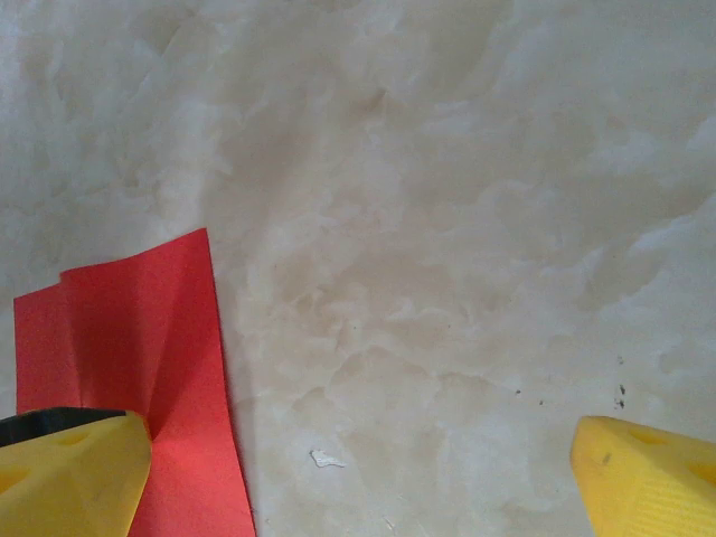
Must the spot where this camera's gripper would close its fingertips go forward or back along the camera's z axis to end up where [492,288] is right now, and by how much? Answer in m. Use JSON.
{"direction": "forward", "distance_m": 0.068}

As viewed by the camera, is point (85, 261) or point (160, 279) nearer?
point (160, 279)

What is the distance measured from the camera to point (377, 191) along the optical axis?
0.183 metres

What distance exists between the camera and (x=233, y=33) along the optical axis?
0.730 ft

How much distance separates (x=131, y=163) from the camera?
254mm

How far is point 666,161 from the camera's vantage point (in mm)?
138

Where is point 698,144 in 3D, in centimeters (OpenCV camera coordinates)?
(10.6, -4.0, 13.5)

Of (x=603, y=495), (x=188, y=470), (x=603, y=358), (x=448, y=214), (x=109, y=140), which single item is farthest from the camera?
(x=109, y=140)

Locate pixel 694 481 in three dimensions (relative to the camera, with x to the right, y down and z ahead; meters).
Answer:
(0.050, 0.031, 0.064)

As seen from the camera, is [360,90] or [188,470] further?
[188,470]

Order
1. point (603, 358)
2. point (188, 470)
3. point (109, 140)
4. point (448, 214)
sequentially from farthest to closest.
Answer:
point (109, 140)
point (188, 470)
point (448, 214)
point (603, 358)

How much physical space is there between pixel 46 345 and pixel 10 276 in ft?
0.214

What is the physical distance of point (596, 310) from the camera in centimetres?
14.6

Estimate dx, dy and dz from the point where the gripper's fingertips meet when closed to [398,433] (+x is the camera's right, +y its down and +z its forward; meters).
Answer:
(0.016, 0.029, 0.082)

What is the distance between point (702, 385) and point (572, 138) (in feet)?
0.290

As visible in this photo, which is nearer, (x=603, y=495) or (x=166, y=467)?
(x=603, y=495)

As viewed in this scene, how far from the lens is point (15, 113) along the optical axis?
31.3 centimetres

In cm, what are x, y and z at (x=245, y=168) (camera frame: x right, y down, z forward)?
(-5.5, -5.1, 21.6)

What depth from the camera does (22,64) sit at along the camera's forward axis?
0.311 metres

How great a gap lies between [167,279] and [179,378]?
5.4cm

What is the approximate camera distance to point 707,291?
13.3 centimetres

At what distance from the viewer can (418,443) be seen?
0.561ft

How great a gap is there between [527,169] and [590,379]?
2.97 inches

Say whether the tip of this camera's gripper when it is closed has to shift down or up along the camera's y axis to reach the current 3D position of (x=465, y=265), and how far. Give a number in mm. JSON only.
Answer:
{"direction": "up", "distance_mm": 38}

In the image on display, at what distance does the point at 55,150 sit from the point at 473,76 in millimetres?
275

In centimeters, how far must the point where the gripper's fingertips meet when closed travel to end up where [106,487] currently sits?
4.9
